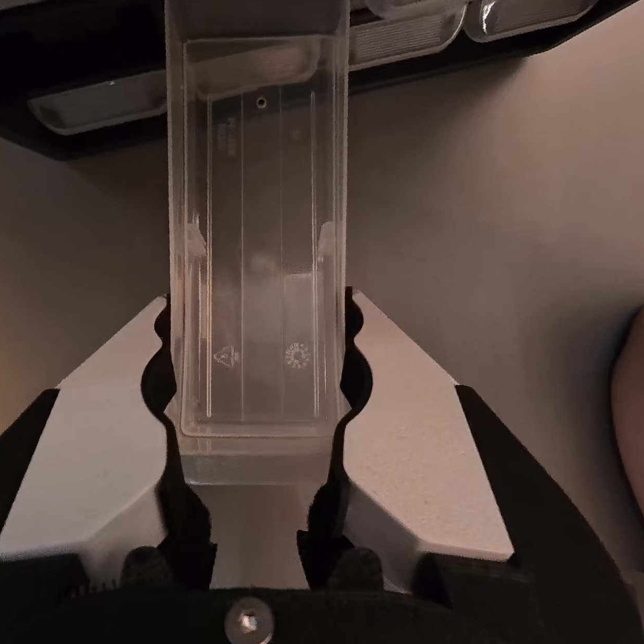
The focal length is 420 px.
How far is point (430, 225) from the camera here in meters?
0.256

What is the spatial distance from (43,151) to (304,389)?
0.156 m

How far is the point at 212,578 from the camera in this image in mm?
275

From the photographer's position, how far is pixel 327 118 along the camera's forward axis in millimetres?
147

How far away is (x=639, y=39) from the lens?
260 millimetres

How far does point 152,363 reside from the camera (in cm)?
9.4

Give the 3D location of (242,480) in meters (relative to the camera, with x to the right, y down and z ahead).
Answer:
(-0.027, 0.053, 0.136)

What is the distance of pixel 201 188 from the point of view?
0.476 ft

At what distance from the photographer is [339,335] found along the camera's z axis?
0.455ft

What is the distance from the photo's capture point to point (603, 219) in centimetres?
28.0

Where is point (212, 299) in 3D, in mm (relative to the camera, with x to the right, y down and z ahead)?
(-42, -8, 152)

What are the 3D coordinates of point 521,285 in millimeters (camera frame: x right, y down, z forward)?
(119, -21, 278)

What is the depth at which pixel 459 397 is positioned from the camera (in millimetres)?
94
